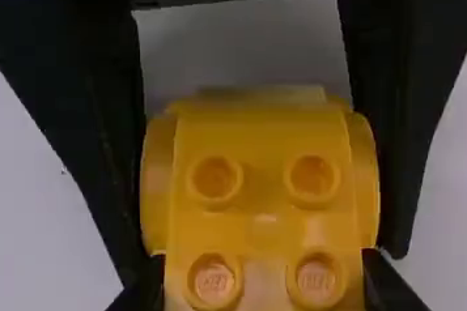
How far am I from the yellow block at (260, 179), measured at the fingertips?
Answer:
21 mm
